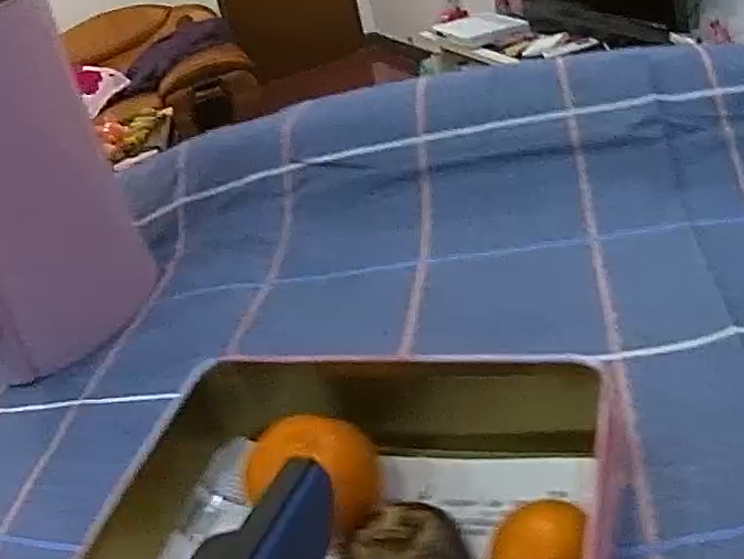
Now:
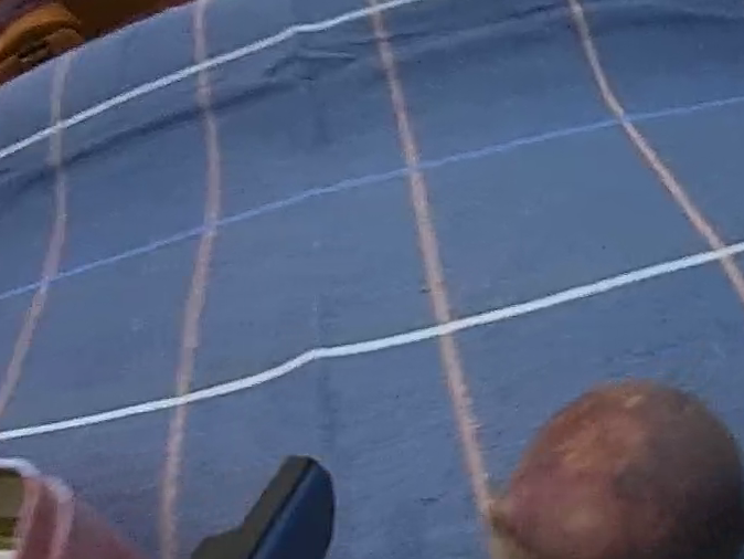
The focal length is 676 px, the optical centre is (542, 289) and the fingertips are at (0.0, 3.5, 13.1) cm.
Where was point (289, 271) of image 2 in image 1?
[684, 276]
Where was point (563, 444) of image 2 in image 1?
out of view
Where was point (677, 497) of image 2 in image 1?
out of view
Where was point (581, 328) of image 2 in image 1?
out of view
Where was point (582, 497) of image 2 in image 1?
out of view
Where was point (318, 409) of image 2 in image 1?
out of view
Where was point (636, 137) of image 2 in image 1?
out of view
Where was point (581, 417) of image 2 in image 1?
out of view
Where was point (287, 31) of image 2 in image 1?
[647, 97]
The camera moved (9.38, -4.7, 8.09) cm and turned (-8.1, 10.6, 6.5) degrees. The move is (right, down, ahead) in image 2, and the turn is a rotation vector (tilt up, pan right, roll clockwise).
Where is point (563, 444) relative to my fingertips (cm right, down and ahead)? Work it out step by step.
Same point in image 1: out of view, so can't triangulate
Depth ≈ 12.1 cm
Right of the camera = (x − centre x) × depth / focal length = (563 − 542) × 12.1 / 676 = 0.4 cm
Down from the camera = (y − centre y) × depth / focal length = (444 − 289) × 12.1 / 676 = 2.8 cm
From the fingertips = (right, down, depth) − fingertips = (0.4, 2.8, 12.1) − (0.0, 3.5, 13.1) = (0.4, -0.7, -1.0) cm
Between the fingers? yes
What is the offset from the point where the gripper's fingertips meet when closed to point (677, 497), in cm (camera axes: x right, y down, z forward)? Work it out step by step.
Same point in image 1: out of view, so can't triangulate
Depth ≈ 11.1 cm
Right of the camera ≈ 2.3 cm
Down from the camera ≈ 3.6 cm
From the fingertips = (right, down, depth) − fingertips = (2.3, 3.6, 11.1) − (0.0, 3.5, 13.1) = (2.3, 0.1, -2.0) cm
Between the fingers? maybe
